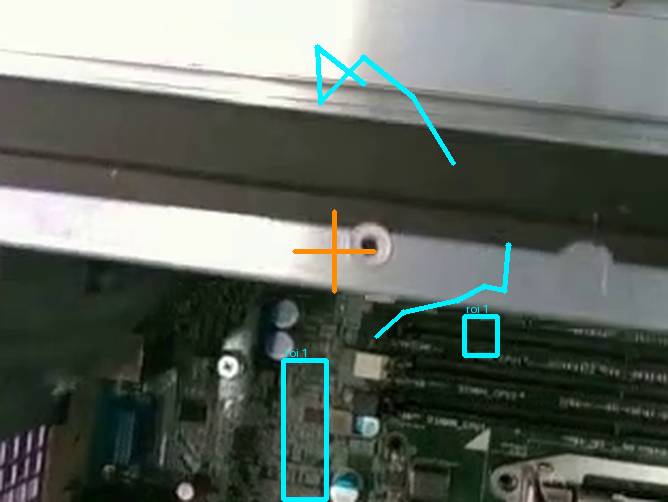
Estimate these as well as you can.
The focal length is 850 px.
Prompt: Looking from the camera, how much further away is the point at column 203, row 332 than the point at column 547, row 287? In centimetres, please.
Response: 16.1

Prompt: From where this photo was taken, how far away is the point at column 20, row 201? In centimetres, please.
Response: 9.7

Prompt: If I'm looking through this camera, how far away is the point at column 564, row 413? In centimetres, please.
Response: 23.4

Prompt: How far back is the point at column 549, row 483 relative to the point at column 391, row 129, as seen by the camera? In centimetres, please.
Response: 14.4

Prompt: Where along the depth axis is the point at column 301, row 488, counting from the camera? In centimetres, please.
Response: 24.6

